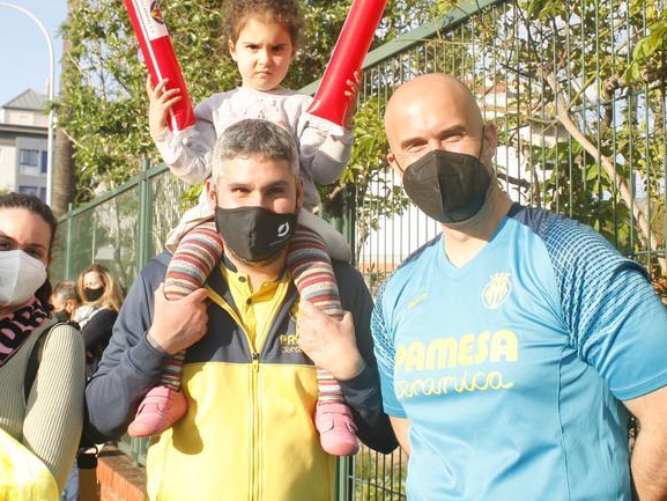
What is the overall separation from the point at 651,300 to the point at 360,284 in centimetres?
107

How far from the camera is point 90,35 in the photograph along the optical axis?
1128 cm

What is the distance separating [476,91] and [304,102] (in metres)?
0.64

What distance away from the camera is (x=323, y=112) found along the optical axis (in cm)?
334

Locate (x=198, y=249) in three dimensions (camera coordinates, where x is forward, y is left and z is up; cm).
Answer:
(278, 38, 0)

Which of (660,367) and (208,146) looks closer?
(660,367)

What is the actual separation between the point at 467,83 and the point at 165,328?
1750 millimetres

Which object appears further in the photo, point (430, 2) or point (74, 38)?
point (74, 38)

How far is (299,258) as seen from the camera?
9.31 ft

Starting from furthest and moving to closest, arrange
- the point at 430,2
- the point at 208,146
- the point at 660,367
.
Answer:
the point at 430,2 > the point at 208,146 > the point at 660,367

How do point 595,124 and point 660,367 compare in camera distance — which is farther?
point 595,124

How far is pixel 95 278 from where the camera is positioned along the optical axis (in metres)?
7.27

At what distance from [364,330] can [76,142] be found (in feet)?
31.0

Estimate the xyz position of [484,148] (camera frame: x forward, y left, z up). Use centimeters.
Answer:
(246, -36, 25)

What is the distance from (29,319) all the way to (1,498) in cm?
55

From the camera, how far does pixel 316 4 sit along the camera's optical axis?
11.4 m

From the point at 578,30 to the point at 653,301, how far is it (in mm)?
1386

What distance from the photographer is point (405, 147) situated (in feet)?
8.05

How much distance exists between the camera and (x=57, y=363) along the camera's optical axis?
2.88m

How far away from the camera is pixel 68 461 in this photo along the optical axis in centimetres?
285

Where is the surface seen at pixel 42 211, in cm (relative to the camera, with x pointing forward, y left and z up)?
(322, 96, 13)

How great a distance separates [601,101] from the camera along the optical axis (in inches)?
120

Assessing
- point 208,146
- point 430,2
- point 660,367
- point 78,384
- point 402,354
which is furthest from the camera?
point 430,2
